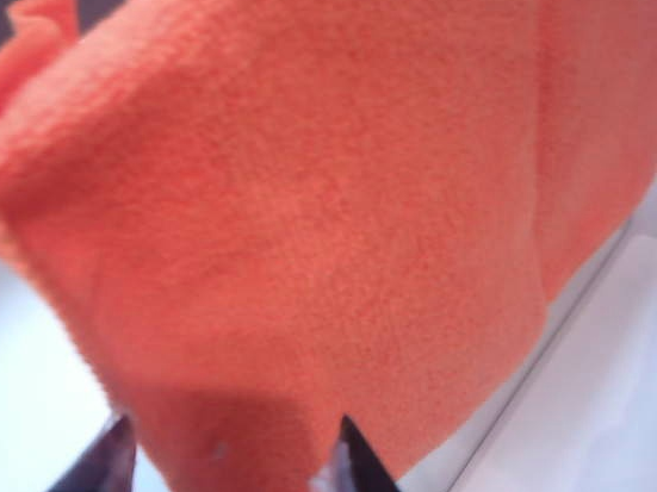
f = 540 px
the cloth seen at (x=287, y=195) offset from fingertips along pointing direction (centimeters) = 3
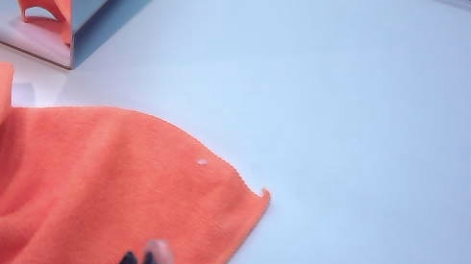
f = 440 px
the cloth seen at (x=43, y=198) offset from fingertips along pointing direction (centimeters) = 13
